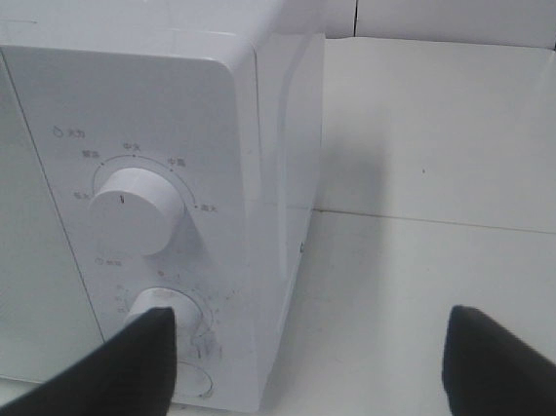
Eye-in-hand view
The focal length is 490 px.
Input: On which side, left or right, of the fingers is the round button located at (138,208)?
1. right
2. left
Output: 2
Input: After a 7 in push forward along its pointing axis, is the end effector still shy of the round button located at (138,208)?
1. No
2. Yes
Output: 1
